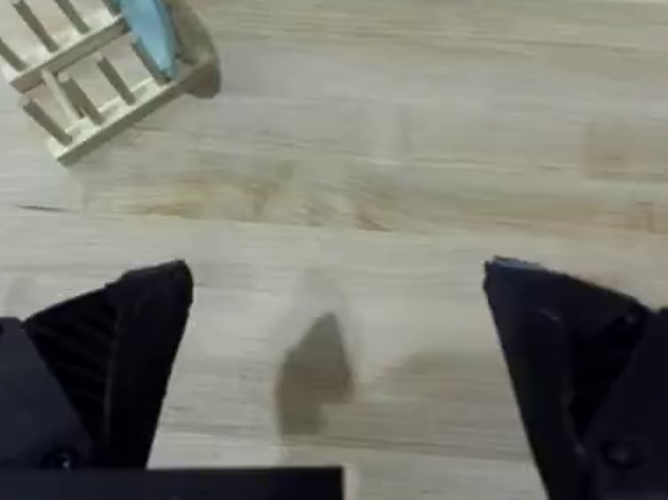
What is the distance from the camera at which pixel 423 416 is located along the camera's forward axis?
39.7 centimetres

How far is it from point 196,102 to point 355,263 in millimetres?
161

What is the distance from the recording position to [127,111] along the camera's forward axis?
1.428 feet

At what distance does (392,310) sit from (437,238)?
56 millimetres

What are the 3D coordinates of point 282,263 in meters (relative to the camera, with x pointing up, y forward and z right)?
(-0.008, 0.422, -0.033)

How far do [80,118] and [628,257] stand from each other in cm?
37.8

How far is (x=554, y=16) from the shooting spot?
1.495 ft

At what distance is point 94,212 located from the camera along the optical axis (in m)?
0.435

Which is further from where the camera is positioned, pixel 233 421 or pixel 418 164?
pixel 418 164

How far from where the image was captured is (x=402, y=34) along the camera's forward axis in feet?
1.501

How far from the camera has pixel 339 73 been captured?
45.2cm

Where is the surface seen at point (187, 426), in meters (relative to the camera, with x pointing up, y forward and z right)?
(-0.109, 0.401, -0.090)

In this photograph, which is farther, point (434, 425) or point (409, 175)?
point (409, 175)

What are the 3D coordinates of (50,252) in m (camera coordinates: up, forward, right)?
(-0.002, 0.430, -0.189)

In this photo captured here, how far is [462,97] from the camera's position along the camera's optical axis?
1.456 feet

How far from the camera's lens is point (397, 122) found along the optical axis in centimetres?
44.1

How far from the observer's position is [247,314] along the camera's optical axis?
415 mm

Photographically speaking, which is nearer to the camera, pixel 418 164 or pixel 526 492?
pixel 526 492

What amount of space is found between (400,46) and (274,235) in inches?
6.44

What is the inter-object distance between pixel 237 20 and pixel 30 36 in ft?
0.501

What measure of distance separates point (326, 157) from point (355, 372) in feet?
0.474
